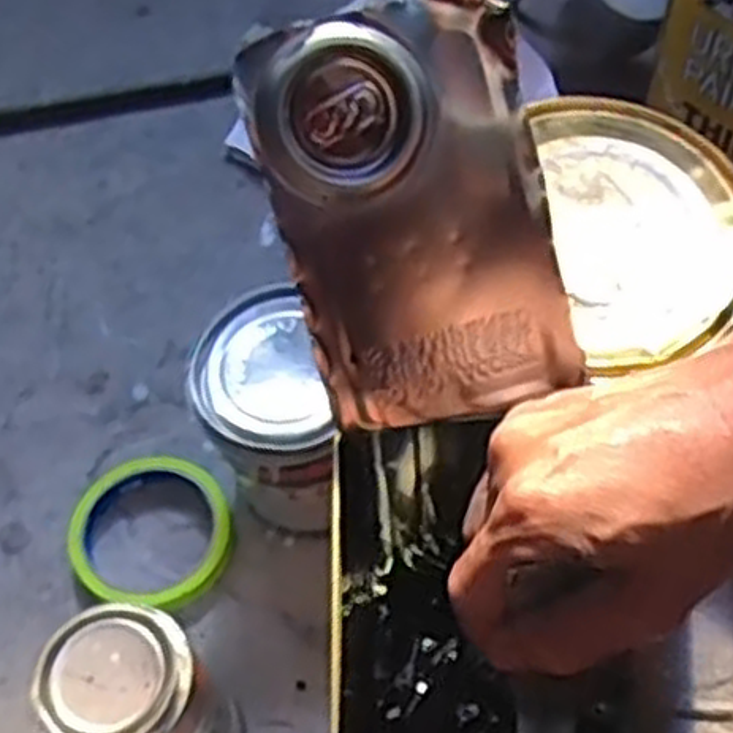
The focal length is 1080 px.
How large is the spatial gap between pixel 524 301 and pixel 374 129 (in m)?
0.086

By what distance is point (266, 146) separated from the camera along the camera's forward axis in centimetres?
38.3

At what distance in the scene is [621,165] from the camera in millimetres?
518

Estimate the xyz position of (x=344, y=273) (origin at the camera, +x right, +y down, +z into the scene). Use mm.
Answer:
(-8, -34, 401)

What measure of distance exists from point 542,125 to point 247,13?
0.449 metres

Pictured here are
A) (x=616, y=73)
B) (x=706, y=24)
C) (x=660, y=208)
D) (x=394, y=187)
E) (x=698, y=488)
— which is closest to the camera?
(x=698, y=488)

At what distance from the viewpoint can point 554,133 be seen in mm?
530

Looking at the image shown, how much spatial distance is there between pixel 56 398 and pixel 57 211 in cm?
17.1

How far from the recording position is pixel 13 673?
65.1cm

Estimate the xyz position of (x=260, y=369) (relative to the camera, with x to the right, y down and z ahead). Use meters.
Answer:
(-0.055, 0.002, 0.579)

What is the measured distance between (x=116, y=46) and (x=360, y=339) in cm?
60.5

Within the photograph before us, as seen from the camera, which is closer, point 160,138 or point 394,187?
point 394,187

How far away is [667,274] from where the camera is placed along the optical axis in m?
0.496

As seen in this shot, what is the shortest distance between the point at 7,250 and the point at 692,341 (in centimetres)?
53.3

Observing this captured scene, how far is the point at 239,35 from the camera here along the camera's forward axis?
0.897m

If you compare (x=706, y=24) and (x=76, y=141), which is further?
(x=76, y=141)

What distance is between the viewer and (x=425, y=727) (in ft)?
1.857

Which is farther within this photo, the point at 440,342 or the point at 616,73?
the point at 616,73

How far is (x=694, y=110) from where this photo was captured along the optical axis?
64.9 centimetres

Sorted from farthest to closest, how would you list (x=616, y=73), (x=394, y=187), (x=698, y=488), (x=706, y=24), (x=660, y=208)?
(x=616, y=73) → (x=706, y=24) → (x=660, y=208) → (x=394, y=187) → (x=698, y=488)

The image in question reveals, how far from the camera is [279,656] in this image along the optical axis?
636 millimetres

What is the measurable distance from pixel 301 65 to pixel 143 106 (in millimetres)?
532

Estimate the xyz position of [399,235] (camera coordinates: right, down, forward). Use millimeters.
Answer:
(13, -48, 402)
